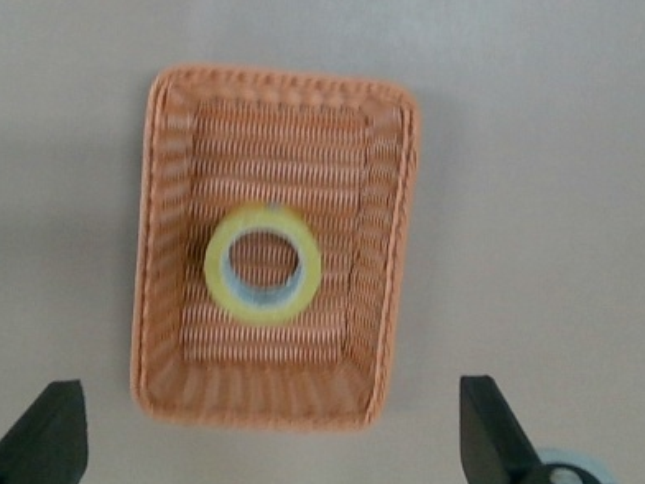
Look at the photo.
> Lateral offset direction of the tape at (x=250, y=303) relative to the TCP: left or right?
left
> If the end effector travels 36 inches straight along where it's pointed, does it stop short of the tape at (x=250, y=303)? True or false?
False.
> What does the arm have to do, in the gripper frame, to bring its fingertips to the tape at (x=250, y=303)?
Left: 1.8 inches, then down: 5.1 inches, then forward: 16.9 inches.
